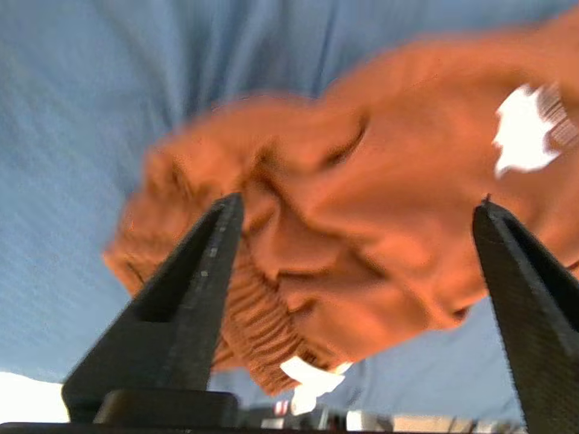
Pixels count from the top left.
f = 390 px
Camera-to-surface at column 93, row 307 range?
The depth is 25.3 cm.
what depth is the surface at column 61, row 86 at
It's roughly 22.3 cm from the lens.
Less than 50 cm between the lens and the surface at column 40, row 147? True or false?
True.
